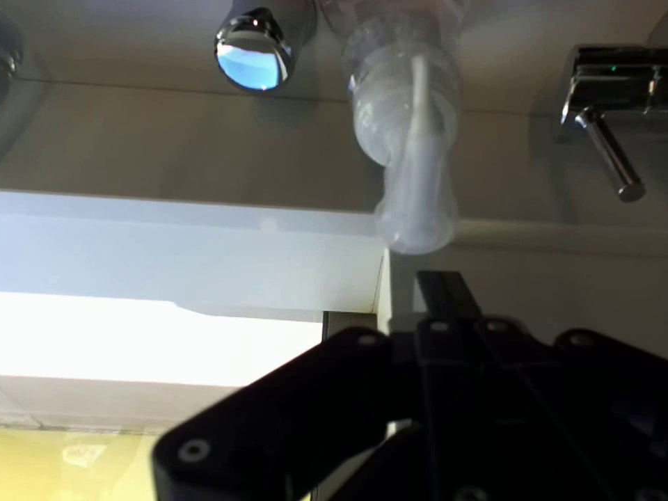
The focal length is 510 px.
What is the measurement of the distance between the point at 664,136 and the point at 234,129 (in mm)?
236

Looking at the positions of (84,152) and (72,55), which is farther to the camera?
(72,55)

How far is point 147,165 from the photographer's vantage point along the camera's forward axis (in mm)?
291

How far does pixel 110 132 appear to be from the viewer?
0.31m

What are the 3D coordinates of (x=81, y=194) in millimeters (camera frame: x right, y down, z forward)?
(-134, -30, 275)

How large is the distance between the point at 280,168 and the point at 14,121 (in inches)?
6.25

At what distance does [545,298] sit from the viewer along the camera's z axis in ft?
0.90

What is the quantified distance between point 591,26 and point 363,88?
178 mm

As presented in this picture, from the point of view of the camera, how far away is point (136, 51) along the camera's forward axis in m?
0.32

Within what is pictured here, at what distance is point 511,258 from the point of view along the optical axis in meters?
0.29

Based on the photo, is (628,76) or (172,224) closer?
(628,76)

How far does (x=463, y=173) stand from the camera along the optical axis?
0.30m

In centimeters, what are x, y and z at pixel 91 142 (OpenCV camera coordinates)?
(-14.1, -6.3, 30.0)

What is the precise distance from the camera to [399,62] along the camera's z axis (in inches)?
7.95

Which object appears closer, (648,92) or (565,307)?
(648,92)

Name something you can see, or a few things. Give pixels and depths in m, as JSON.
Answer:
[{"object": "pump bottle", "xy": [407, 129], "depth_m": 0.182}]

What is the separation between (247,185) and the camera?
285 mm

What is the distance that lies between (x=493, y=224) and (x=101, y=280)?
0.25 metres
